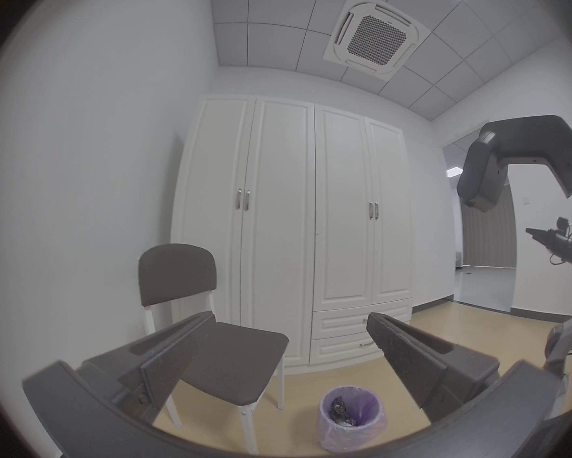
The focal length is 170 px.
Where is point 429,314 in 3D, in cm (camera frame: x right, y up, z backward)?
(171.1, -102.0, -146.1)

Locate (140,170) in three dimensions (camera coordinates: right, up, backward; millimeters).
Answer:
(-830, 336, -749)

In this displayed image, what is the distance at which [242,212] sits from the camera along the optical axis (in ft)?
2.885

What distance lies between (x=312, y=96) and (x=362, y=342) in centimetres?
241.1

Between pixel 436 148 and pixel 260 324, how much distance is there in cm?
329.6

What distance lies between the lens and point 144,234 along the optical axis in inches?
32.39

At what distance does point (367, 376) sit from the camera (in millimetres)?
756

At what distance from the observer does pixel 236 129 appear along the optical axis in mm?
914

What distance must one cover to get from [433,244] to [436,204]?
0.560m

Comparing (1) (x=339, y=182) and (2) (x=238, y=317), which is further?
(1) (x=339, y=182)

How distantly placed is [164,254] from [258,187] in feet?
1.868

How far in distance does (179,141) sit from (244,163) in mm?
711

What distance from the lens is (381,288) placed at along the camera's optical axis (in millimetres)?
961

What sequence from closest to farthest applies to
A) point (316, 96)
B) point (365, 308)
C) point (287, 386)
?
point (287, 386) → point (365, 308) → point (316, 96)

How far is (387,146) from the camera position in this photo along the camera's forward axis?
1.070m

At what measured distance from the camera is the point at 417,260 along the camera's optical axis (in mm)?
1651

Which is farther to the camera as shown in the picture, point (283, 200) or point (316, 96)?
point (316, 96)

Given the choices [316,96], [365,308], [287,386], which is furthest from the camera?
[316,96]

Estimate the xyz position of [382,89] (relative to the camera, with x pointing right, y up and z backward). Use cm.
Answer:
(133.6, 197.7, -173.0)

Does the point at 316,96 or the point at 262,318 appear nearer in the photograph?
the point at 262,318

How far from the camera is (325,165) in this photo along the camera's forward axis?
3.196ft

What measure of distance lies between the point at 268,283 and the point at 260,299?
9.7 cm

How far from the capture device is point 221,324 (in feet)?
2.230
